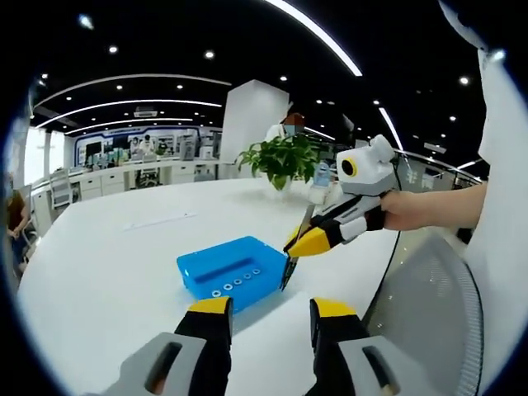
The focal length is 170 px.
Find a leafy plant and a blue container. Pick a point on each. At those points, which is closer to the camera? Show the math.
Leafy plant: at (290, 157), depth ≈ 72.6 cm
Blue container: at (242, 268), depth ≈ 33.0 cm
Depths: 33.0 < 72.6
Answer: blue container
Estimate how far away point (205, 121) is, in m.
4.536
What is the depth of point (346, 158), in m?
0.207
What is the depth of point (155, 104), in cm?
328.5
